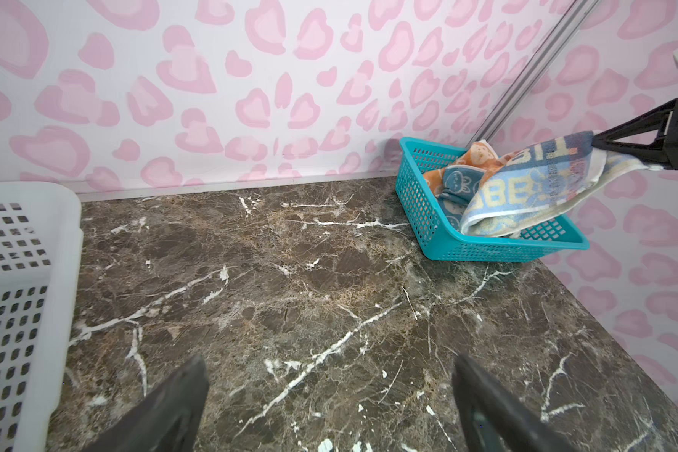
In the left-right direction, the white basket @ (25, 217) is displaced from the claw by 30 cm left.
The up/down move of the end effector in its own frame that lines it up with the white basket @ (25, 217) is 2 cm down.
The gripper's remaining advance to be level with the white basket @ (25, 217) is 17 cm.
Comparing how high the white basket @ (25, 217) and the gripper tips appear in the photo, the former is higher.
